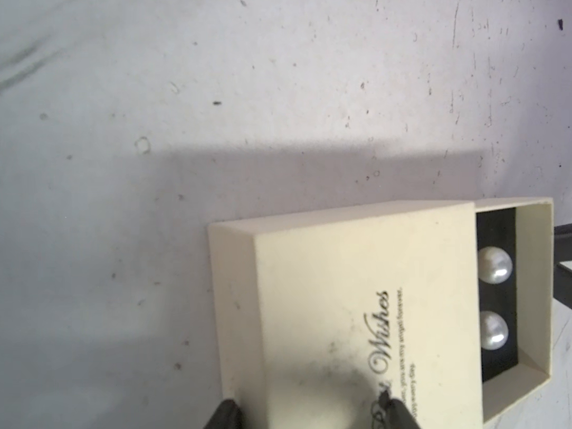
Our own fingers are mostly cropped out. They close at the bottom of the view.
pre-approach end effector alignment for the box at x=348, y=292 (centimetres) = right by 1, then up by 3
the box at x=348, y=292 camera distance (centimetres) = 9
